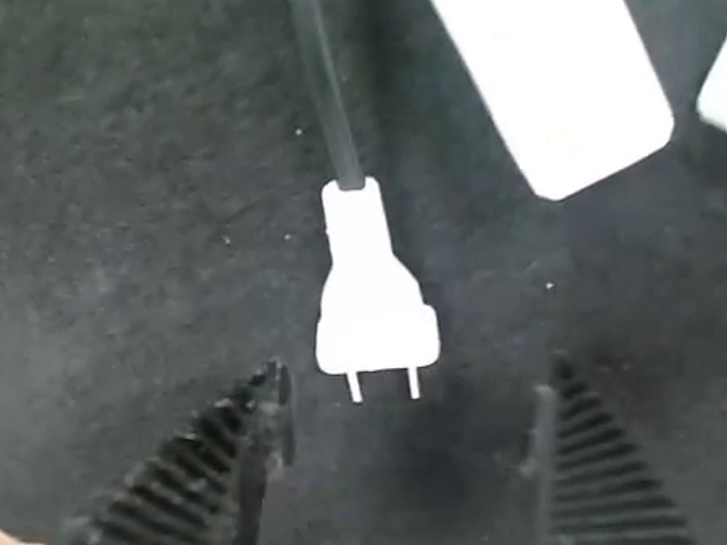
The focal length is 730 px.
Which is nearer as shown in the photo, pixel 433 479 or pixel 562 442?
pixel 562 442

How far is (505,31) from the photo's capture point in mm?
106

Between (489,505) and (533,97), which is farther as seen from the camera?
(489,505)

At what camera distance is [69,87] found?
135 millimetres

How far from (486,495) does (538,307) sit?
0.052 metres

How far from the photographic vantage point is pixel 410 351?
135mm

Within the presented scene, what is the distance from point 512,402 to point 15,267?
111 millimetres

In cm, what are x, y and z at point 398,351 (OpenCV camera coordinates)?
(0.6, 1.5, 13.5)

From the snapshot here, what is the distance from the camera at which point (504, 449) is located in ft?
0.567

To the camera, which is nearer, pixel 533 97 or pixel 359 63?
pixel 533 97

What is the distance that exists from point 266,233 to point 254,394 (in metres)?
0.041

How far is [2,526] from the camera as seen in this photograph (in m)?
0.178

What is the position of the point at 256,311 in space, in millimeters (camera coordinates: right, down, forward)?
(-23, 8, 155)

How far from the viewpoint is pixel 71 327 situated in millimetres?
156

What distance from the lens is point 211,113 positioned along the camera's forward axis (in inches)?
5.43

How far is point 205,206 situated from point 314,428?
5.8cm

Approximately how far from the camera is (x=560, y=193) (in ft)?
0.380

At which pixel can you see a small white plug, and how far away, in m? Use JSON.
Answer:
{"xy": [375, 307], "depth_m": 0.134}
